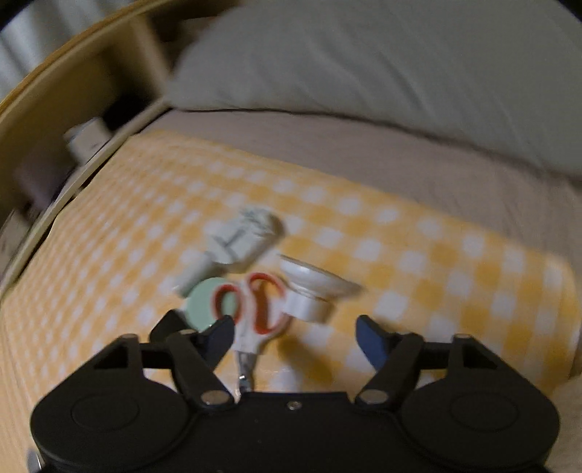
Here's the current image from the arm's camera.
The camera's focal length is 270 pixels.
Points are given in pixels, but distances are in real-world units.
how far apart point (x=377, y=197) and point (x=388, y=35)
22.8 cm

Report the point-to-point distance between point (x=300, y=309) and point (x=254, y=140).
26.7 cm

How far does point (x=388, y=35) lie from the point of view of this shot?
24.5 cm

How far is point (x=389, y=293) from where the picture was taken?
17.8 cm

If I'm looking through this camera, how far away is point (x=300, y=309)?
17.1 cm

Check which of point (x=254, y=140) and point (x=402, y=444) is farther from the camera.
point (x=254, y=140)

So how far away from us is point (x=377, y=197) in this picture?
23.7 cm

